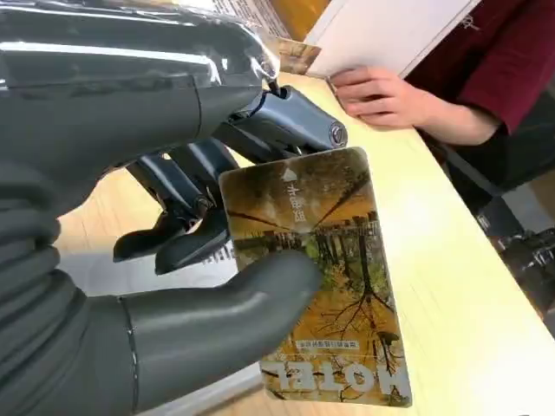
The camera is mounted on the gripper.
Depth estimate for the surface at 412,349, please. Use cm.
29.9 centimeters
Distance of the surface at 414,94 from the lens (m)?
0.485 meters
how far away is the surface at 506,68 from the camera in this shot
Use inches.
22.2 inches
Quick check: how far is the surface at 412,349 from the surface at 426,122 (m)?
0.346 meters
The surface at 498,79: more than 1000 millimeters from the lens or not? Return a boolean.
false
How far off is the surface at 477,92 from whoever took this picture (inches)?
22.5 inches
